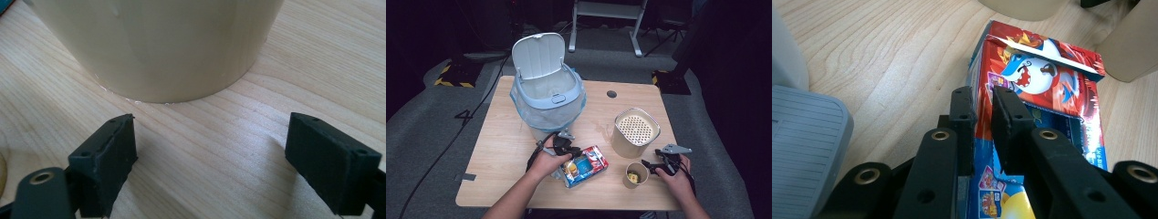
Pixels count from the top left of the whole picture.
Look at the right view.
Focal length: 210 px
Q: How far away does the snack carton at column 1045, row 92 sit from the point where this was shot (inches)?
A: About 5 inches.
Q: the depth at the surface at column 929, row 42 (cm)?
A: About 17 centimetres.
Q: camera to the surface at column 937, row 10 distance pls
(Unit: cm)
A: About 19 centimetres.
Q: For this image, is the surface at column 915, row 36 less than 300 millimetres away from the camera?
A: Yes.
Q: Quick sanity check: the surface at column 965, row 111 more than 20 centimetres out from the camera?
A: No.
